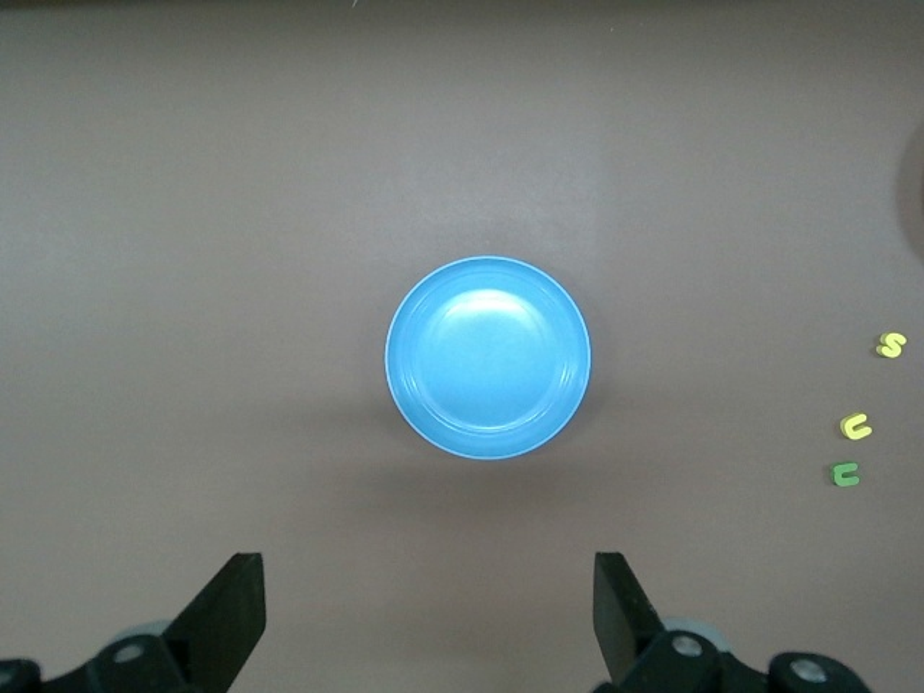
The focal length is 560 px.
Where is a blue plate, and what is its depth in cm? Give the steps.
Pixel: (488, 358)
Edges: (384, 358), (591, 358)
Apparent size = 591 - 384 = 207 px
True size ≈ 20.0 cm
Distance = focal length × true size / apparent size = 560 × 20.0 / 207 = 54.1 cm
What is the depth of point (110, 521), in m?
0.590
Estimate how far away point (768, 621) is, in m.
0.586
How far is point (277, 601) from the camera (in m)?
0.595
